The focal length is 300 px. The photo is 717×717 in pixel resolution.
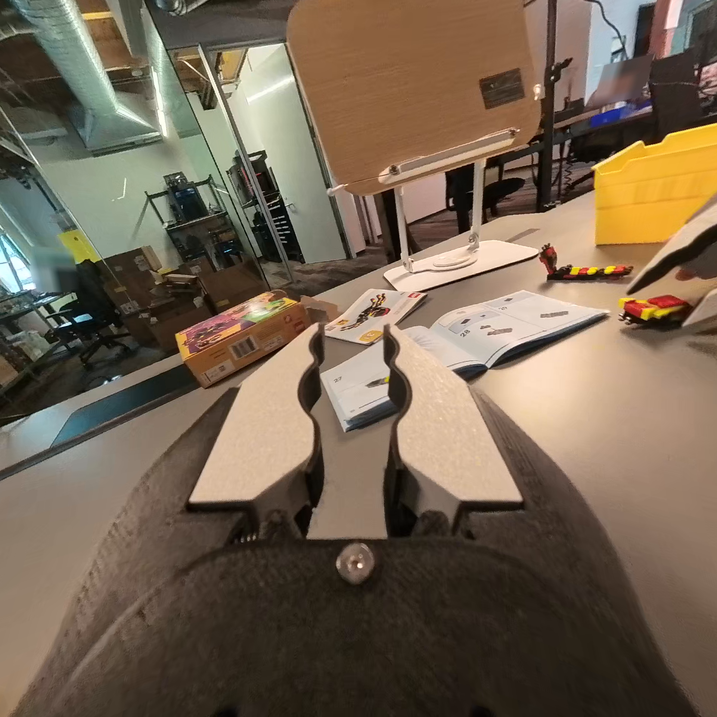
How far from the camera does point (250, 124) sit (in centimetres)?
439.2

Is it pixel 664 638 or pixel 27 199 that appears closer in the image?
pixel 664 638

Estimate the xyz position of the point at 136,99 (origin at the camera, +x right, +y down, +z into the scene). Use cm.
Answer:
(-325.9, -379.6, 441.6)

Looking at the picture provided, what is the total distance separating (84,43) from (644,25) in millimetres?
6674

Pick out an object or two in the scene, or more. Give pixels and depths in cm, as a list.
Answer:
- lego box (240, 341): 37.8 cm
- small assembly (655, 313): 23.7 cm
- long assembly (586, 271): 35.1 cm
- wooden book stand (419, 89): 41.7 cm
- yellow bin (655, 194): 36.1 cm
- open instruction booklet (504, 329): 29.0 cm

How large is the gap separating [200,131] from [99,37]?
2437 millimetres

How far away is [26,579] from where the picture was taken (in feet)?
0.66

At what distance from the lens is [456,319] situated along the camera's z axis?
12.98 inches

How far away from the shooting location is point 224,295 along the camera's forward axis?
2615 millimetres

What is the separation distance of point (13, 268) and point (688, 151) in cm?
652.9

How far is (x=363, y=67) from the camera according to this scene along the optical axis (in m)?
0.40

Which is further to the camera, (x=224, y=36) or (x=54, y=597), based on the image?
(x=224, y=36)

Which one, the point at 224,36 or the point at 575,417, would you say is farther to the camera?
the point at 224,36

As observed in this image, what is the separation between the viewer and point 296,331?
41.8 centimetres

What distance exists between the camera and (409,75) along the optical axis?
412 mm

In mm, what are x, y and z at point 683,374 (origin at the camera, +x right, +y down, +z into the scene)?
(218, 11, 202)

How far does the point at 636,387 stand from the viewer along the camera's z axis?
20.3cm

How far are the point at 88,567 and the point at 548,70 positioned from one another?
1.17m
